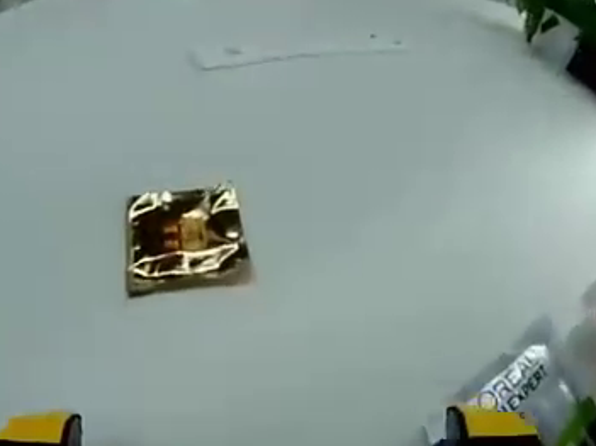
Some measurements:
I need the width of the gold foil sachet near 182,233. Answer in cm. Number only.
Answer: 6.3
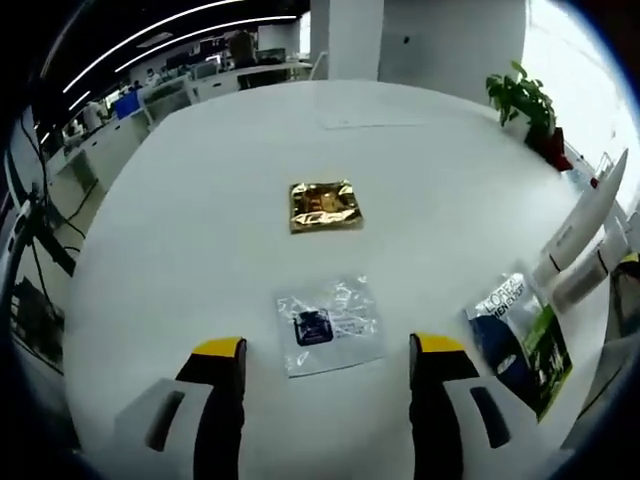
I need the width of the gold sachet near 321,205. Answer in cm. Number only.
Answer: 6.4
